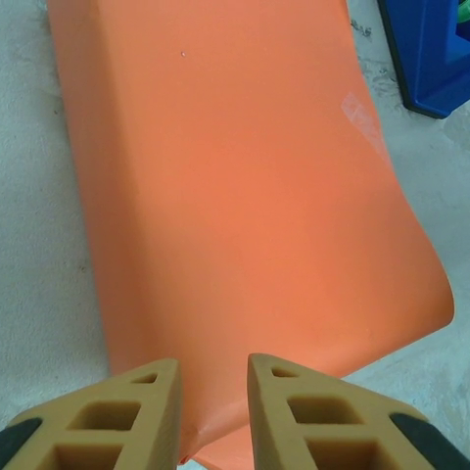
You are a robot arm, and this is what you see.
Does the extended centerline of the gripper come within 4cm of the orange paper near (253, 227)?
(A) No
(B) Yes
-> (B) Yes
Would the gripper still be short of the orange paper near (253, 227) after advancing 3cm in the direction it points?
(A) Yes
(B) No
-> (A) Yes
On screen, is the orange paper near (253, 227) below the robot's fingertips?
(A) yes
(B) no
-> (B) no
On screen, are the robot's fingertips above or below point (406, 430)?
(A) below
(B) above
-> (B) above
